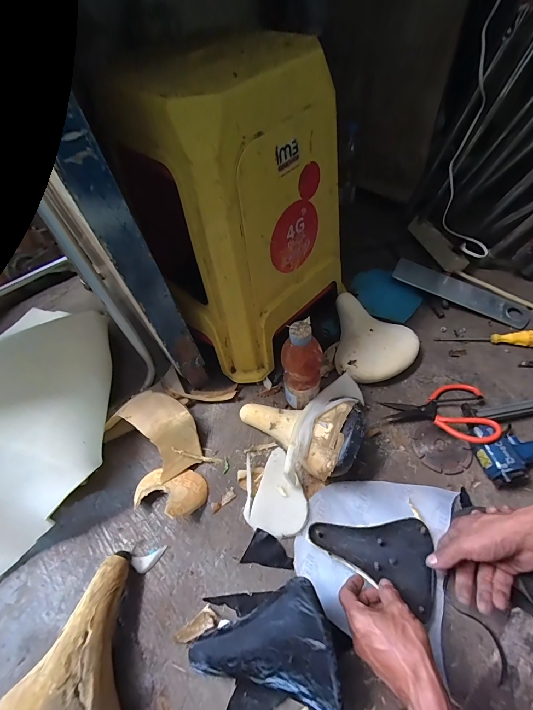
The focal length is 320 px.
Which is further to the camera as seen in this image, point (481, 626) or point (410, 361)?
point (410, 361)

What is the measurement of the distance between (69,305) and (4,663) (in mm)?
760

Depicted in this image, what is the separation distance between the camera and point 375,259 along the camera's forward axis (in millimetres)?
878

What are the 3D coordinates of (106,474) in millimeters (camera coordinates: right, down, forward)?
(-298, 222, 595)

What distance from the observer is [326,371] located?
676mm

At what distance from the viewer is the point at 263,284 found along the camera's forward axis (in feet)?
1.76

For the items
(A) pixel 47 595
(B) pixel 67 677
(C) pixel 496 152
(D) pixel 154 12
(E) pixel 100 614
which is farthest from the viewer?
(C) pixel 496 152

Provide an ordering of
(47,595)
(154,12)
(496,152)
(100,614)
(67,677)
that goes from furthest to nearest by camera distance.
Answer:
(496,152) > (154,12) > (47,595) > (100,614) > (67,677)

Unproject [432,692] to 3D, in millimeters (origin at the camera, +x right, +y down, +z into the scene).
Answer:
(160, 326, 309)

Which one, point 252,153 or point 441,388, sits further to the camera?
point 441,388

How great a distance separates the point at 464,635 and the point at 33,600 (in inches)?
24.93

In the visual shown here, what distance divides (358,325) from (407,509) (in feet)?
1.15

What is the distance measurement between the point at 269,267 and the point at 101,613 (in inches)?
21.81

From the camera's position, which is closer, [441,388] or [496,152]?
[441,388]

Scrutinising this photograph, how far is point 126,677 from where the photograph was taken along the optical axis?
1.417 ft

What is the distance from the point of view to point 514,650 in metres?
0.42

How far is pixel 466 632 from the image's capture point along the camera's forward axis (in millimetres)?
440

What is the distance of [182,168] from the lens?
0.39 metres

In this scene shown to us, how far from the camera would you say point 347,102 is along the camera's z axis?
0.83 meters

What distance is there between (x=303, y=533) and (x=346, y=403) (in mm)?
221

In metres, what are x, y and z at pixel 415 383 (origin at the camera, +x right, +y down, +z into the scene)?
(0.306, 0.058, 0.658)

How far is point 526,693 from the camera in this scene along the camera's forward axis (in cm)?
40.1

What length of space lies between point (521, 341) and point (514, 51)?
0.55 meters
